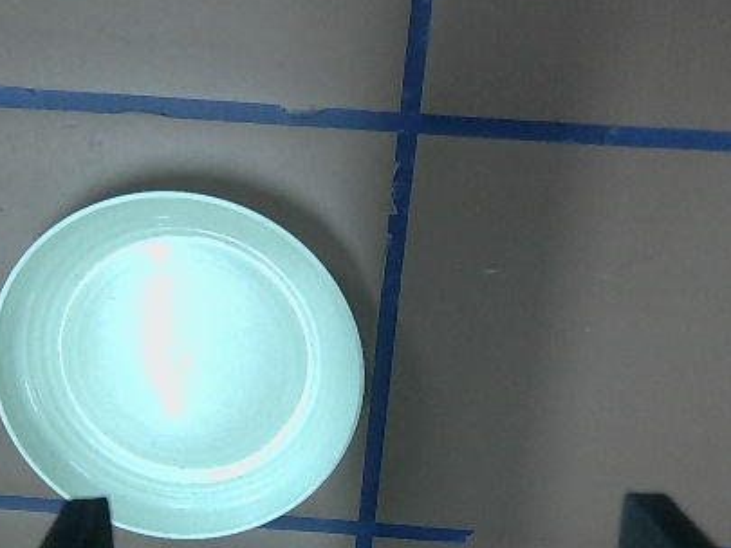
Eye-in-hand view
Operator: Taking 20 cm as the threshold, is the surface at 482,65 beyond it from the camera?
Robot: Yep
Operator: Can you tell how far the surface at 686,509 is from the camera? (Unit: cm) Reply in plain English.
Robot: Its depth is about 49.2 cm.
Operator: how about the surface at 656,469, is it farther than 20 cm from the camera
Robot: Yep
Operator: How much distance separates the camera from the surface at 517,265? (Unit: cm) Reply in plain English.
Robot: The camera is 44.5 cm from the surface at 517,265.
Operator: Can you tell if the surface at 17,217 is more than 20 cm away from the camera?
Robot: Yep
Operator: What depth would a depth sensor at the camera report for the surface at 618,244? (Unit: cm) Reply in plain English.
Robot: I'd say 44.3 cm.
Operator: At what distance from the camera does the surface at 168,465 appear? (Unit: cm) Reply in plain English.
Robot: Estimated at 46.6 cm.
